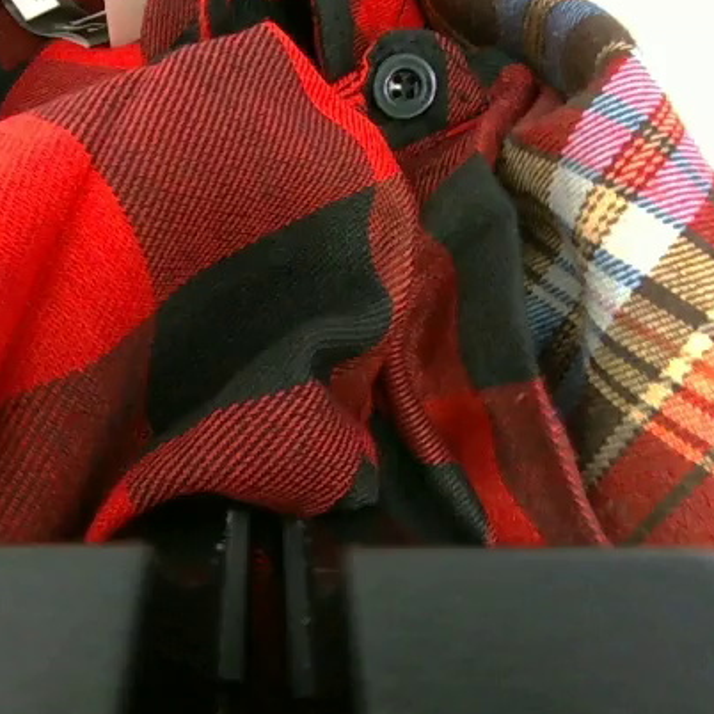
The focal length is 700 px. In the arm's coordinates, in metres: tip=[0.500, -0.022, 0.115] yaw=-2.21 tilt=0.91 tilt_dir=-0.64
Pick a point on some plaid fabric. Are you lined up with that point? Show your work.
Plaid fabric: pixel (38, 292)
Spot straight below the gripper: (266, 426)
Gap right in the picture ≈ -0.029 m
Gap up in the picture ≈ 0.024 m
Picture right, in the arm's axes = (cos(yaw), sin(yaw)) = (cos(-2.21), sin(-2.21)) = (-0.597, -0.803)
Picture up, in the arm's axes = (-sin(yaw), cos(yaw)) = (0.803, -0.597)
Move = gap right * picture right + gap up * picture up = -0.029 * (-0.597, -0.803) + 0.024 * (0.803, -0.597) = (0.037, 0.009) m
New position = tip + move = (0.500, -0.022) + (0.037, 0.009) = (0.537, -0.013) m
Length of the move = sqrt(0.037^2 + 0.009^2) = 0.038 m
Lined up (within 0.02 m)? 0.038 >= 0.02, so no
